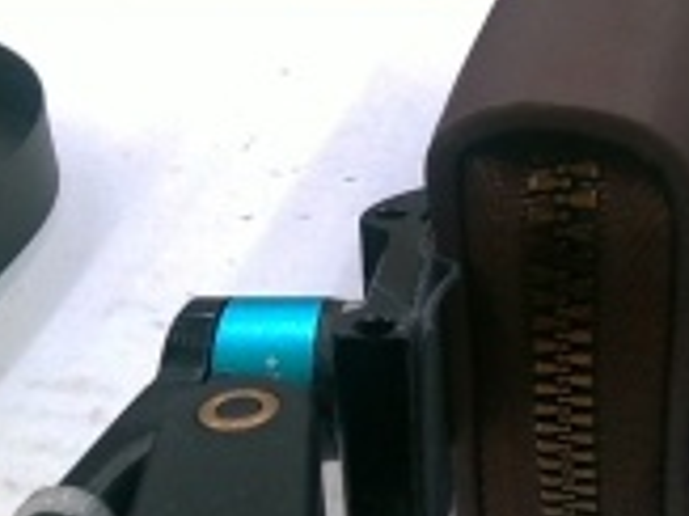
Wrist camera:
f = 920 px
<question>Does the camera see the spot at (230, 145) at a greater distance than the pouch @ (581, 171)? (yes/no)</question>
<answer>yes</answer>
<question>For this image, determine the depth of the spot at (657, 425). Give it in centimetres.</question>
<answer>8.9 centimetres</answer>
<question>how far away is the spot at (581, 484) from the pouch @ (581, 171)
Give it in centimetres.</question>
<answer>3.4 centimetres</answer>
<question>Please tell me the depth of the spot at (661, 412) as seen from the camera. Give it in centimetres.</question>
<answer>8.9 centimetres</answer>
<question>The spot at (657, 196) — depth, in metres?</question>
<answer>0.081 metres</answer>
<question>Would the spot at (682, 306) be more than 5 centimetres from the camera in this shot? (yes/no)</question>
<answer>yes</answer>
